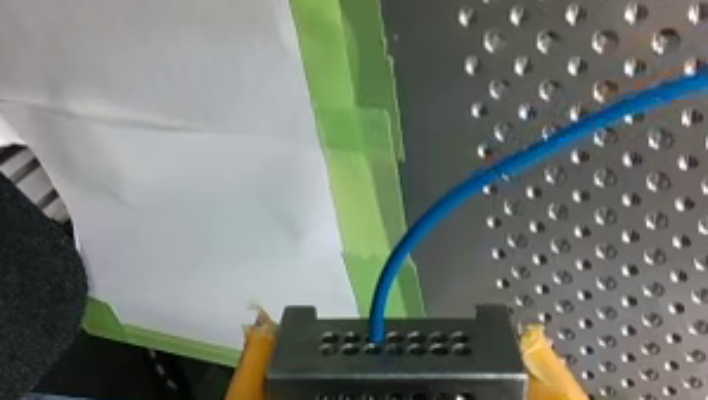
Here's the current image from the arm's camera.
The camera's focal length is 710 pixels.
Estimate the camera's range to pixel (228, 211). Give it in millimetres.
422

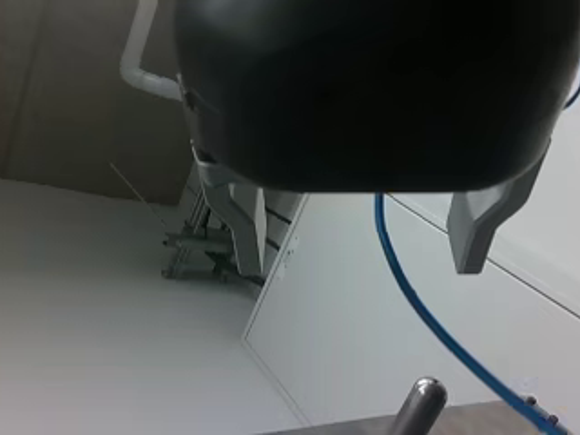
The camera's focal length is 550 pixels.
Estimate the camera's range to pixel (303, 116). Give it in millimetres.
80

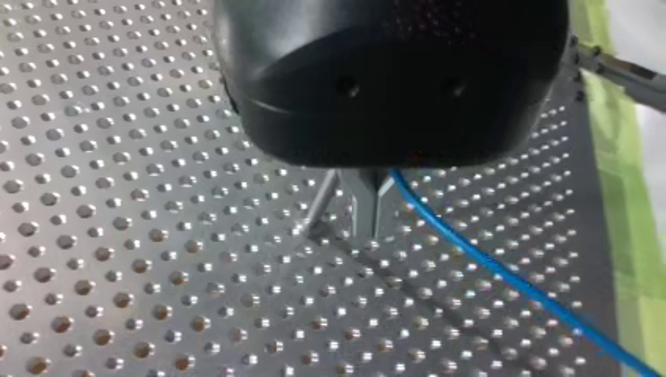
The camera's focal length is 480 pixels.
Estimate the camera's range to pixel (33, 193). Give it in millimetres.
259

